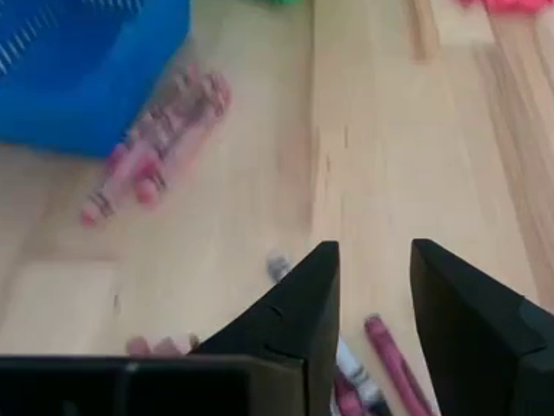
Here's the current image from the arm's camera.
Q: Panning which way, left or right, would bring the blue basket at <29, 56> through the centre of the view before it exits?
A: left
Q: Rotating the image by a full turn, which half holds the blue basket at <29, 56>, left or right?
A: left
